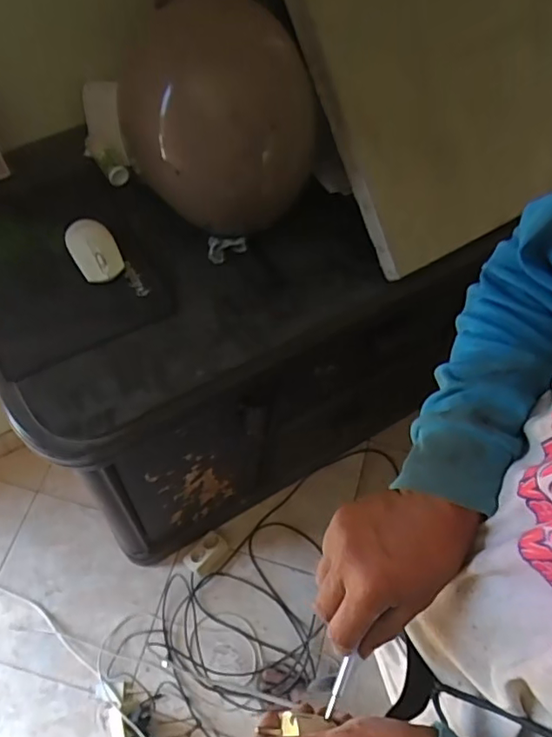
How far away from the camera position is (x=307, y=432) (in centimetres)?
127.1

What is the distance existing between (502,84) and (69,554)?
1.322m

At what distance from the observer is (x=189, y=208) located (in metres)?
0.760

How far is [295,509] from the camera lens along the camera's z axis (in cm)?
144.6

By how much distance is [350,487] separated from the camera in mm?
1506

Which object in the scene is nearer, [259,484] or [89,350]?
[89,350]

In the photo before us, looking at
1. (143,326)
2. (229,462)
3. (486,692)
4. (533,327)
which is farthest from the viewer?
(229,462)

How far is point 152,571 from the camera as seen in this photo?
1.331 meters

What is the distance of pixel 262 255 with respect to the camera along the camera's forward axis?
798 mm

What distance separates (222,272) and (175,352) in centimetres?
14.1

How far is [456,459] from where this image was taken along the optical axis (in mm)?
376

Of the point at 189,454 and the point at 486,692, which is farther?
the point at 189,454

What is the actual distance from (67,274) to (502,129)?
75.3cm

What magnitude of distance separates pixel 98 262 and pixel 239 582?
35.71 inches

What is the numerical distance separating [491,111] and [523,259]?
2.197ft

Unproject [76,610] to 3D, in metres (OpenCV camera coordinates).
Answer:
(-0.481, 0.580, 1.261)

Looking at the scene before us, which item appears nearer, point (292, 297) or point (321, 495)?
point (292, 297)

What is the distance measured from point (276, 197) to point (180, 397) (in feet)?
1.035

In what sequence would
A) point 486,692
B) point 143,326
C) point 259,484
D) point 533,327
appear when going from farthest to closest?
1. point 259,484
2. point 143,326
3. point 533,327
4. point 486,692

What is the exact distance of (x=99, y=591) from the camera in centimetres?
128.6

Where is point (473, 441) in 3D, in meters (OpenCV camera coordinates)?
(0.133, 0.050, 0.380)

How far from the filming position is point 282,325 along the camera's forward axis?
73.3 centimetres

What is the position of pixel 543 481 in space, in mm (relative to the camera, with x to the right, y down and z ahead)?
(151, 65, 317)
